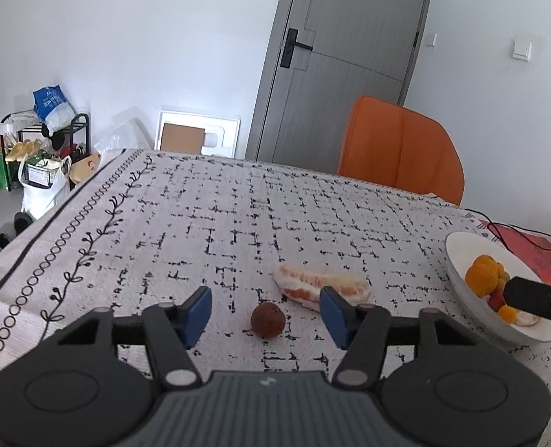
Prompt: Distance of the spot at column 237, row 251 from camera < 10 cm?
Response: no

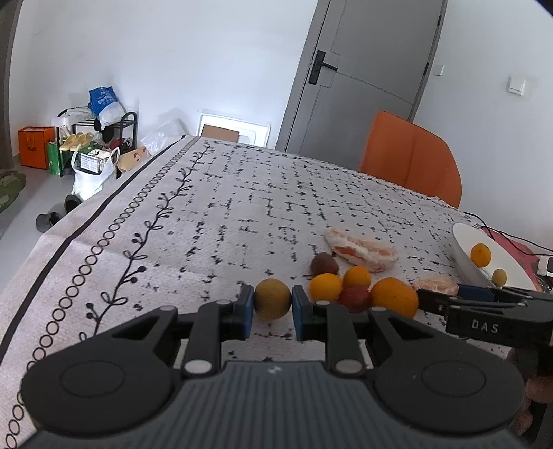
Prompt: Distance of the spot at column 334, row 23 from camera < 200 cm?
Response: yes

